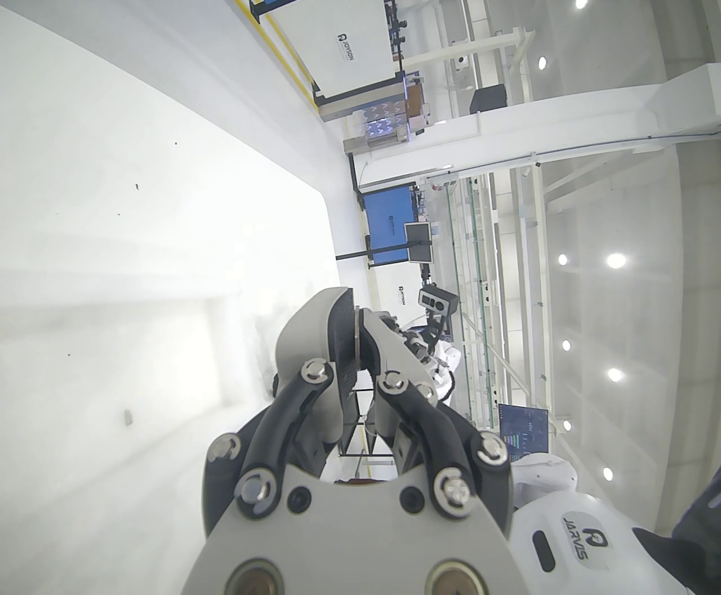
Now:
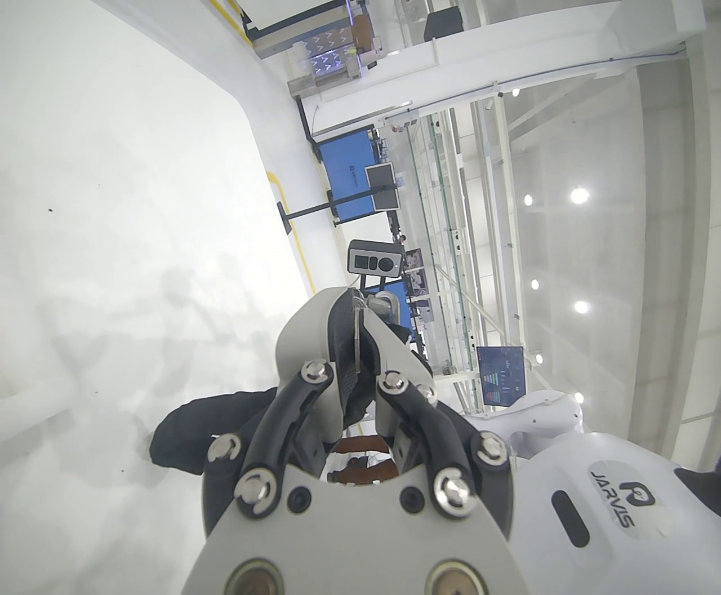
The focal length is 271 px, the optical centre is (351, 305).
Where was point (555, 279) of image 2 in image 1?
[588, 342]
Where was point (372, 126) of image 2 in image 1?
[413, 183]
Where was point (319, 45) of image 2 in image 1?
[375, 113]
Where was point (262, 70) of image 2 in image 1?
[324, 131]
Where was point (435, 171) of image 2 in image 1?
[470, 224]
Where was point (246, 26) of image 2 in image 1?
[315, 93]
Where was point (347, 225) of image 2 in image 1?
[381, 268]
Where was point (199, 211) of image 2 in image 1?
[293, 283]
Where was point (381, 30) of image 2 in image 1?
[430, 95]
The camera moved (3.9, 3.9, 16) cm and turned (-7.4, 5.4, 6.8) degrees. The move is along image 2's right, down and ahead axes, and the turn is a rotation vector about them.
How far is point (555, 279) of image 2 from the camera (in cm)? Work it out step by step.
Match in image 1: (588, 342)
Lens distortion: too large to triangulate
Depth ~ 406.6 cm
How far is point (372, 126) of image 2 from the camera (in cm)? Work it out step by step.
Match in image 1: (413, 183)
Lens distortion: small
Without the rotation = (413, 183) rotated by (7.4, -5.4, -6.8) degrees = (372, 135)
Shift in y = 135 - 126 = 9 px, too small to triangulate
Depth ~ 353.3 cm
